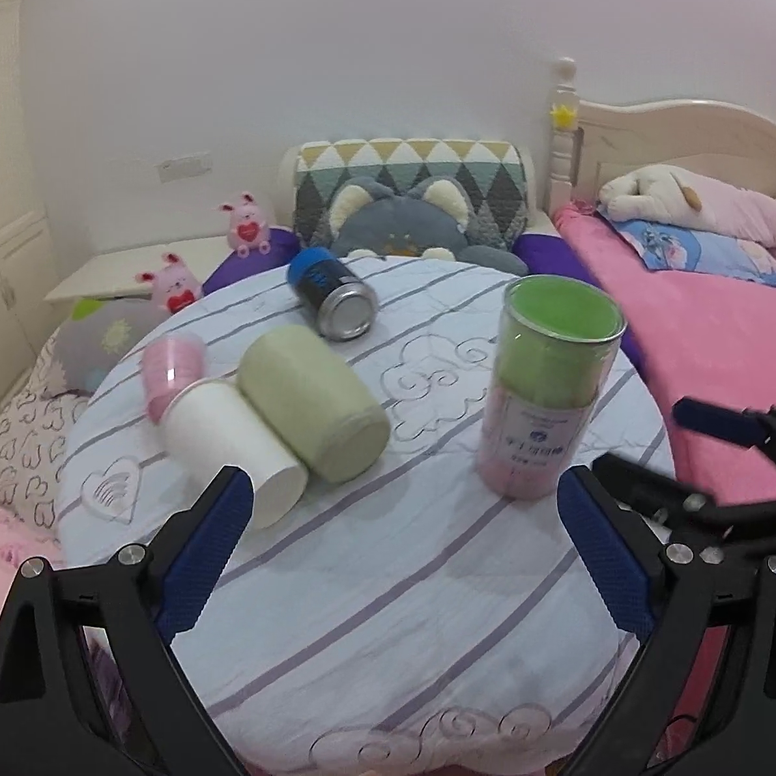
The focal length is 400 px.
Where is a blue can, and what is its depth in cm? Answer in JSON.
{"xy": [340, 303], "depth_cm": 36.8}
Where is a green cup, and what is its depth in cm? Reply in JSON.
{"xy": [546, 416], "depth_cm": 19.9}
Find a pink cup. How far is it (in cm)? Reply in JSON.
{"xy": [174, 359], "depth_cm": 29.7}
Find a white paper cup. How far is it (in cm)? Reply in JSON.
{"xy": [210, 430], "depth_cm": 22.4}
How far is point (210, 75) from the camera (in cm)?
97.8
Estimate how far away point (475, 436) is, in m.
0.293
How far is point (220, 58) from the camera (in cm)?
94.3
